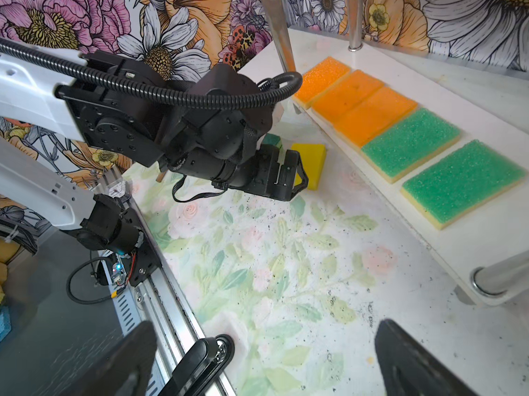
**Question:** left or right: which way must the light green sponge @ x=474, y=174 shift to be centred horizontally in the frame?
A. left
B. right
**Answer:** A

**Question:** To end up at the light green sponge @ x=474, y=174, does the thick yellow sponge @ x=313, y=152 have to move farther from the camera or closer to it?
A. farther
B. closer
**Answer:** B

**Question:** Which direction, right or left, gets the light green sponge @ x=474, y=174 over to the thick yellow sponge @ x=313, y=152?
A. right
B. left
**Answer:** B

